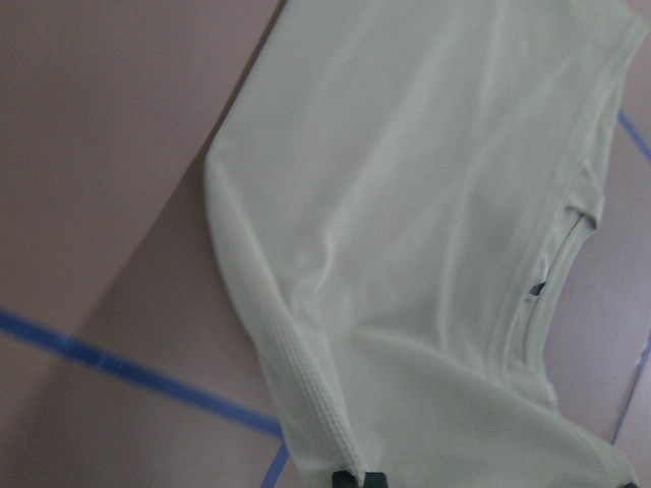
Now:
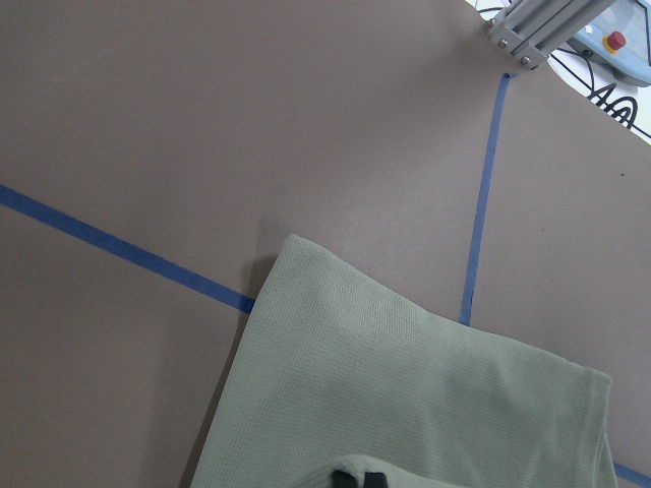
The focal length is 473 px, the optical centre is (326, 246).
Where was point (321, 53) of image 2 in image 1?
out of view
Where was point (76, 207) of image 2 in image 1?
out of view
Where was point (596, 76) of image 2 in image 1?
out of view
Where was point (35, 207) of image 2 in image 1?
out of view
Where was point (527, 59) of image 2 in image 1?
out of view
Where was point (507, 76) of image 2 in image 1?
out of view
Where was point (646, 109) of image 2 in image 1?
out of view
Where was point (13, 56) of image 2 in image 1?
out of view
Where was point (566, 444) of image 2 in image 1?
[593, 65]
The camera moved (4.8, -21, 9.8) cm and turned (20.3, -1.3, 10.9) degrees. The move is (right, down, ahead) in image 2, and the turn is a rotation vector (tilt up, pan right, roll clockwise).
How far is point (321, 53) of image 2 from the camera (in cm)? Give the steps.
Match in image 1: out of view, so can't triangulate
Depth ≈ 40.3 cm
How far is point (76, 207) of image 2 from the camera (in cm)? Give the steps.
Match in image 1: out of view, so can't triangulate
Depth ≈ 27.9 cm
